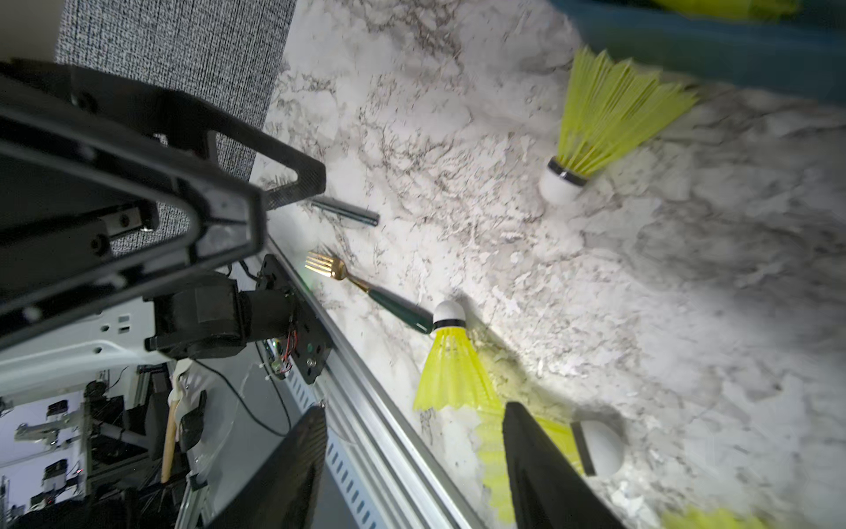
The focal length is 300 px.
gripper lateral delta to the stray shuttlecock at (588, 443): right: 0.102 m
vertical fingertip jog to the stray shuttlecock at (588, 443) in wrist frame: down: 0.080 m
